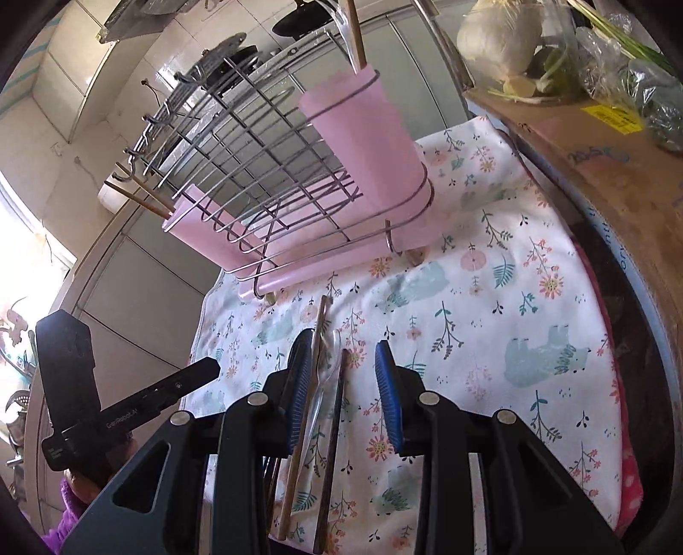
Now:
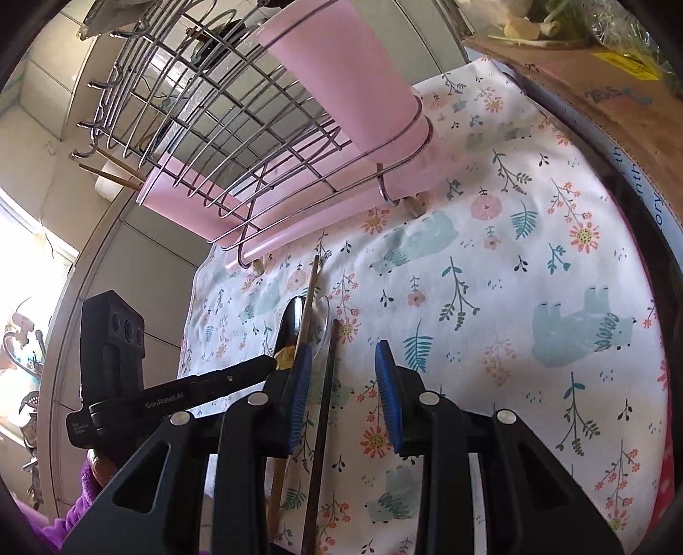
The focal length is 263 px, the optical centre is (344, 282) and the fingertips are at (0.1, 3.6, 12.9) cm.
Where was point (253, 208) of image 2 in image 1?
[269, 244]
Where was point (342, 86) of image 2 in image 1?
[366, 158]
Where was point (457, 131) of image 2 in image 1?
[453, 189]
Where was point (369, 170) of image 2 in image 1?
[379, 225]
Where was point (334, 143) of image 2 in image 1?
[345, 192]
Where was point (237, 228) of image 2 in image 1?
[256, 263]
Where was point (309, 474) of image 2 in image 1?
[320, 478]
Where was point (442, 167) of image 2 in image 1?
[439, 225]
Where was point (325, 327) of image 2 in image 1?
[335, 354]
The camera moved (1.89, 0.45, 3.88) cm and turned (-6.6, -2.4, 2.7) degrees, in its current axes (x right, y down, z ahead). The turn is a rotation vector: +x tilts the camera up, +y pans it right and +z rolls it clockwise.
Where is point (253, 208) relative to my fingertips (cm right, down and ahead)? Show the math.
Same point in image 1: (269, 244)
Lens distortion: too large to triangulate
Depth by eye ≈ 28.6 cm
Right of the camera ≈ -10.6 cm
Down from the camera ≈ -8.7 cm
Offset = (right, down, depth) − fingertips = (-10.6, -8.7, 28.6) − (0.1, 3.6, 12.9) = (-10.7, -12.3, 15.7) cm
Between the fingers? no
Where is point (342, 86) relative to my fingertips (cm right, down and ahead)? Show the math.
Same point in image 1: (366, 158)
Lens distortion: too large to triangulate
Depth by eye ≈ 11.9 cm
Right of the camera ≈ -0.1 cm
Down from the camera ≈ -11.1 cm
Offset = (right, down, depth) − fingertips = (-0.1, -11.1, 11.9) − (0.1, 3.6, 12.9) = (-0.2, -14.7, -1.0) cm
Between the fingers? no
